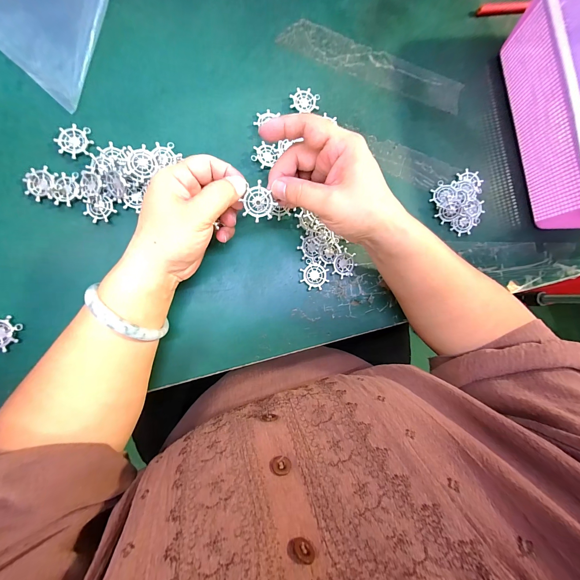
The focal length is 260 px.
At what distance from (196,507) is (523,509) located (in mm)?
182

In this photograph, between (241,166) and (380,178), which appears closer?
(380,178)

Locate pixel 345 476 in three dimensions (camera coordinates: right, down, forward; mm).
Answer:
(37, 123, 170)

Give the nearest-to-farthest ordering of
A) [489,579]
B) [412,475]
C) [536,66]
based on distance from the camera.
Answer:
[489,579], [412,475], [536,66]

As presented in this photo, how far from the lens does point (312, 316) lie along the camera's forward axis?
0.943 feet

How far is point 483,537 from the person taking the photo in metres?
0.135

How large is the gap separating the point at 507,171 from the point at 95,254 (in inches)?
19.33

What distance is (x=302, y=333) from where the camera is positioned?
285 millimetres

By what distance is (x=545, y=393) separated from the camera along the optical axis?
0.655 ft

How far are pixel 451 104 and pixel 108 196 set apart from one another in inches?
16.22

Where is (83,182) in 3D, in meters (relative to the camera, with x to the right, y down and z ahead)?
(-0.203, -0.106, 0.255)

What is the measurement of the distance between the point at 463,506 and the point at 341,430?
7.8 cm

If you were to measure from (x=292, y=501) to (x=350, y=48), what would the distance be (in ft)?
1.483

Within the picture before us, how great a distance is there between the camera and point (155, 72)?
27.8 cm

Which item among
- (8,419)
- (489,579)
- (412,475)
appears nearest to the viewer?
(489,579)

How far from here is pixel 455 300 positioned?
239mm

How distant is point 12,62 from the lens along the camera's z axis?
259mm

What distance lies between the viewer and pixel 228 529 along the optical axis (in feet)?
0.467

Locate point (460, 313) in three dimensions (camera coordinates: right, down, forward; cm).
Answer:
(15.9, 2.2, 24.2)

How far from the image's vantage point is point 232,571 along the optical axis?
0.127 meters

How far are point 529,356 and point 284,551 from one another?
23.2 cm

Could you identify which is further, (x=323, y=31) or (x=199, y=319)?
(x=323, y=31)

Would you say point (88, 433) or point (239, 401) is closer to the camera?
point (88, 433)
